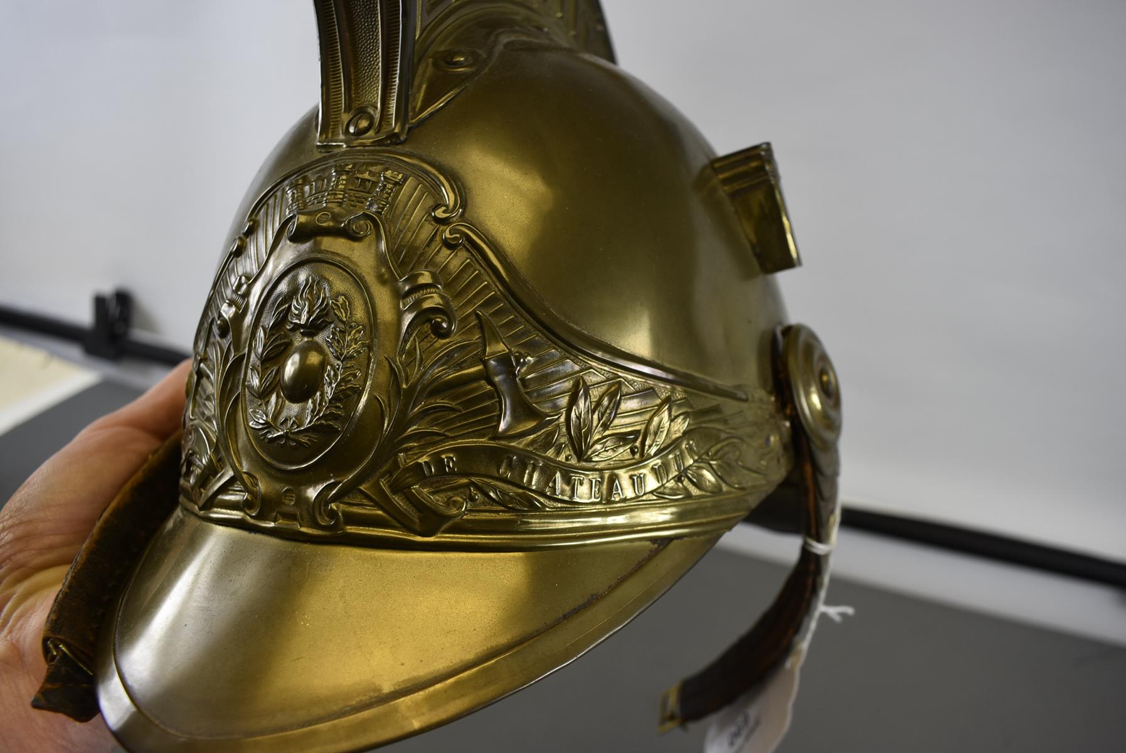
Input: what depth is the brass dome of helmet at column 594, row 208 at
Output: 36.8 cm
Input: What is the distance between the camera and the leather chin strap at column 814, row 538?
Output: 44.5 cm
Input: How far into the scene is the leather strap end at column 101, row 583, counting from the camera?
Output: 39.7 cm
